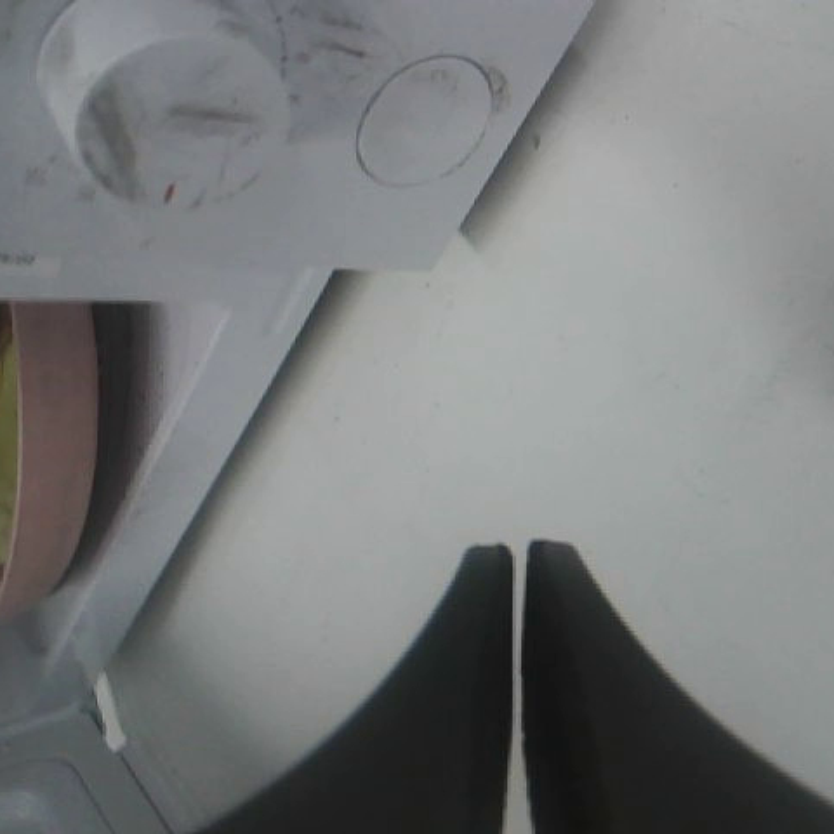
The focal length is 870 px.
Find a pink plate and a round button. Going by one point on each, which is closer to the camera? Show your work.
Pink plate: pixel (61, 452), depth ≈ 28.3 cm
Round button: pixel (423, 119), depth ≈ 19.7 cm
Comparison: 19.7 < 28.3
Closer to the camera: round button
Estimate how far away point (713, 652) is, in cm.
21.2
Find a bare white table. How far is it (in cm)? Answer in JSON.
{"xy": [793, 433], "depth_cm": 19.4}
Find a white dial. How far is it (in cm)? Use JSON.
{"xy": [167, 79], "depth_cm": 13.8}
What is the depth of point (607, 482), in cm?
23.0
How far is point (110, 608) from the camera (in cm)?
35.4
